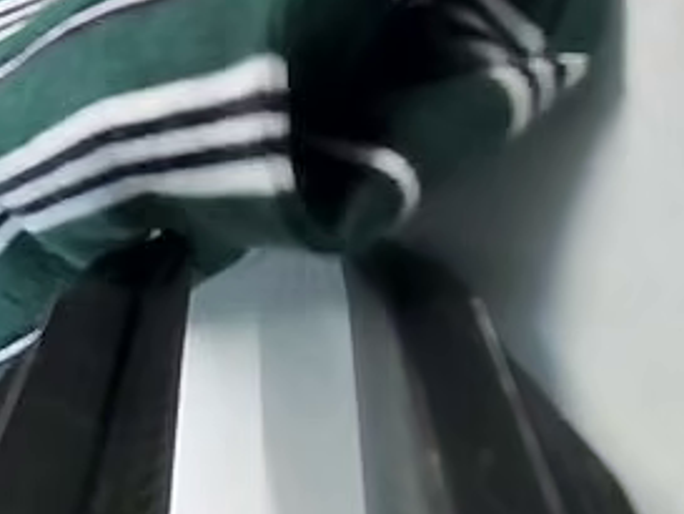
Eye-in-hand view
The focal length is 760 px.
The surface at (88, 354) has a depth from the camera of seven centimetres.
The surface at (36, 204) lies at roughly nine centimetres from the camera.
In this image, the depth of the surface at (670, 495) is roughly eight centimetres.
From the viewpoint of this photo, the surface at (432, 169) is eight centimetres away.
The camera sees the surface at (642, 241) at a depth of eight centimetres.
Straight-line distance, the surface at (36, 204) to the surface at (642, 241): seven centimetres.
